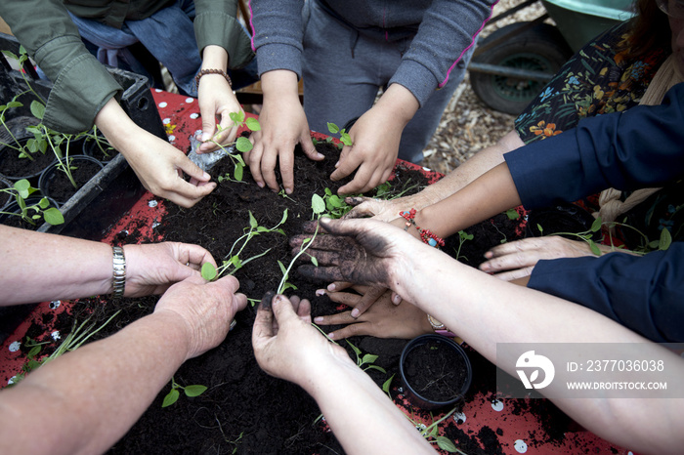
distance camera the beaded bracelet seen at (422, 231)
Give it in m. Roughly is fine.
Depth: 0.50 meters.
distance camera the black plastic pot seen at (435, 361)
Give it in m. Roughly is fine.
Depth: 0.44 meters.
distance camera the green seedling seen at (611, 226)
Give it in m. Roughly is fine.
Depth: 0.52 meters.
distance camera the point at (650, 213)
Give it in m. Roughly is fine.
Depth: 0.51 meters.
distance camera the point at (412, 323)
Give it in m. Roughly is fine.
Depth: 0.48 meters.
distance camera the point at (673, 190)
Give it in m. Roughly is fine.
Depth: 0.49 meters.
